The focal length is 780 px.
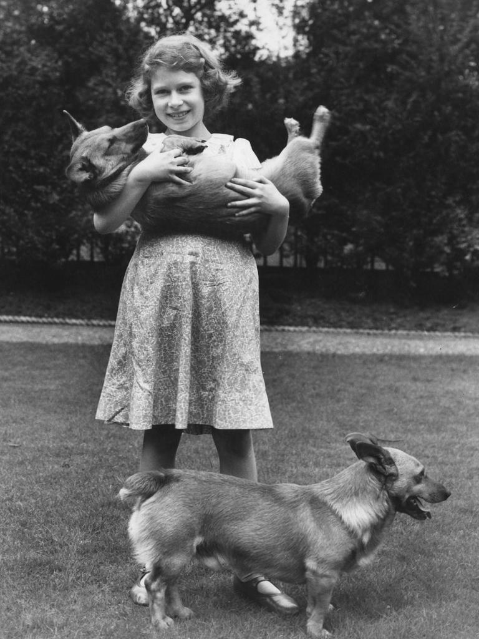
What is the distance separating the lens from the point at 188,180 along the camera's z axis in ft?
10.1

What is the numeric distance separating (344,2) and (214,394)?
11506 mm

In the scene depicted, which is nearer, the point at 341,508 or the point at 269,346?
the point at 341,508

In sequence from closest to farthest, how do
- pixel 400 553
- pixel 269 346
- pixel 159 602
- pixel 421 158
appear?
pixel 159 602, pixel 400 553, pixel 269 346, pixel 421 158

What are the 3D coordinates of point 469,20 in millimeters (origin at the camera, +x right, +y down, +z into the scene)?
(3858, -5009, 13070)

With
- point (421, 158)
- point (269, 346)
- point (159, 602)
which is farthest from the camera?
point (421, 158)

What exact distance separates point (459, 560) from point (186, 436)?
2.82 m

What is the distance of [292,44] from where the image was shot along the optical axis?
527 inches

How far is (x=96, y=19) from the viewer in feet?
43.5

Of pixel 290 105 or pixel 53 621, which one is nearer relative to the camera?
pixel 53 621

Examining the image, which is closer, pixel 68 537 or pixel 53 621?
pixel 53 621

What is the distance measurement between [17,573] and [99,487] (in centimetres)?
129

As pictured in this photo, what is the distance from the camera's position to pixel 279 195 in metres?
3.17

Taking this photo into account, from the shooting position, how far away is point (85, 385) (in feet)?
25.8

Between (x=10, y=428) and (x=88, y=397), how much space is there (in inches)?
50.3

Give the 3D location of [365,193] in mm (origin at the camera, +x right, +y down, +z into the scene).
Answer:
(2083, -2093, 12906)

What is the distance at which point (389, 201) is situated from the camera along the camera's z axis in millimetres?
12859

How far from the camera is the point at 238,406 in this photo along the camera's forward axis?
3197 mm

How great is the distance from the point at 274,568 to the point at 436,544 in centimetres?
135

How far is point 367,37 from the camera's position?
42.4 feet

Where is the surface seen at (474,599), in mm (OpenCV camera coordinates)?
(1009, 1205, 3346)

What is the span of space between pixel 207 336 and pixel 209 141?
2.76 ft

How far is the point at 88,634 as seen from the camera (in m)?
2.93
